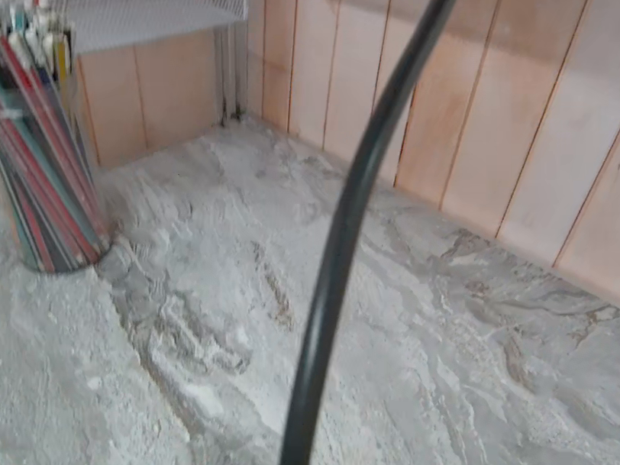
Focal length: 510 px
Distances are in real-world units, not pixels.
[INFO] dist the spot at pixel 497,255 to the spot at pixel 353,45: 28.5 cm
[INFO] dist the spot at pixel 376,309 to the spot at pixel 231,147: 31.5 cm
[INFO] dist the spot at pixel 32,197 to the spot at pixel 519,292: 42.1 cm
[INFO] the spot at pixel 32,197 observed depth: 41.1 cm
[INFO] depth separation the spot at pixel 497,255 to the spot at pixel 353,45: 12.3 cm
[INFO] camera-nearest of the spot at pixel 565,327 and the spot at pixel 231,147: the spot at pixel 565,327
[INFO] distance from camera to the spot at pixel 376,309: 43.5 cm
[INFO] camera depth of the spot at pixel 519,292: 46.6 cm
